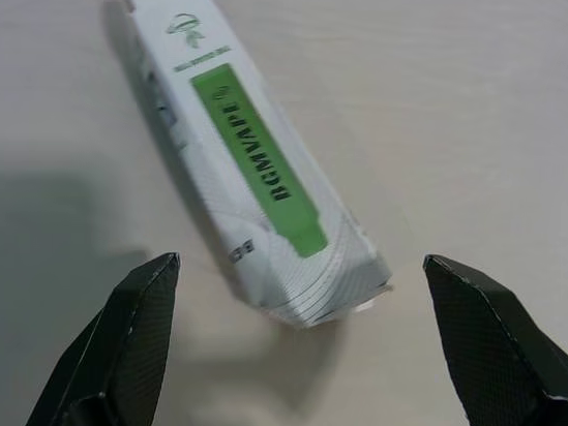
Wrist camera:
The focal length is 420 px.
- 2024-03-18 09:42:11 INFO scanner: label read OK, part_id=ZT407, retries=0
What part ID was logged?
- ZT407
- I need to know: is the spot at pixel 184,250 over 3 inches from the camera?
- Yes.
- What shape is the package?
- a long rectangular box
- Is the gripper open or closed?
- open
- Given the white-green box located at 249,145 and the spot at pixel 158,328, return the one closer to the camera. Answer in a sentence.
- Pretty sure it's the spot at pixel 158,328.
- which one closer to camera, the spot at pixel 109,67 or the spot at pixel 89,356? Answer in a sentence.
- Pretty sure it's the spot at pixel 89,356.
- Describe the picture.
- A slim white box with a green printed design lies on a pale surface, with two dark gripper fingers at the bottom edge.
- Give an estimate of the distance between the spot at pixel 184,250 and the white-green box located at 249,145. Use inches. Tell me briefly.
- roughly 2 inches
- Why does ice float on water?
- Ice floats because it is less dense than liquid water.
